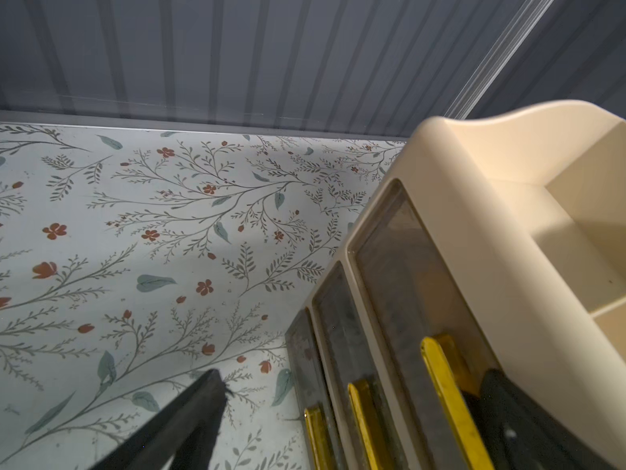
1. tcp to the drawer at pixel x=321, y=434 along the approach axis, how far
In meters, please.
0.053m.
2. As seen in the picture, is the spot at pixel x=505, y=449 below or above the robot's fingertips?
Below.
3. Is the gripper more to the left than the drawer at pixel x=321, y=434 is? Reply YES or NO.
NO.
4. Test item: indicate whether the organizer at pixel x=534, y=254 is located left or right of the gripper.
Right.
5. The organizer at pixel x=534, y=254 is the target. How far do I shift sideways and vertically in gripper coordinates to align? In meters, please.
0.054m to the right; 0.046m up.
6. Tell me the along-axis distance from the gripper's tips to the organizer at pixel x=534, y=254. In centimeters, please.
0.6cm.
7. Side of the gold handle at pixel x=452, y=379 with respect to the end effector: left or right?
Right.
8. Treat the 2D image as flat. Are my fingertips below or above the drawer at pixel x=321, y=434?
Above.
